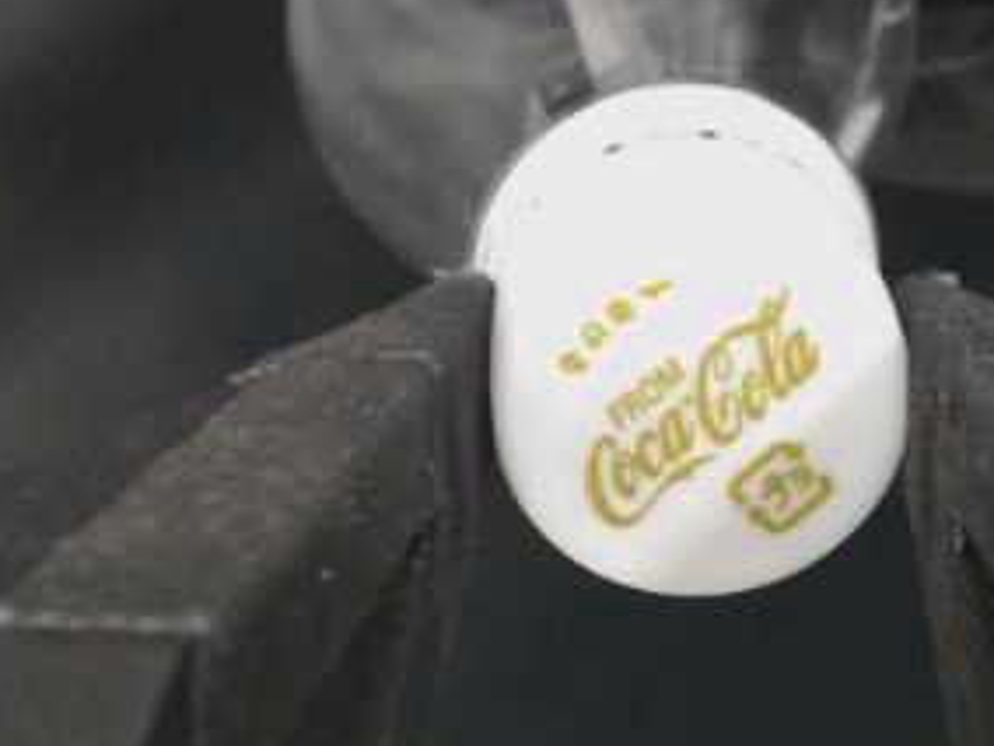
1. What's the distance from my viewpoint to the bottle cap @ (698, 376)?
about 15.4 centimeters
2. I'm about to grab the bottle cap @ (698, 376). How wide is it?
about 2.7 centimeters
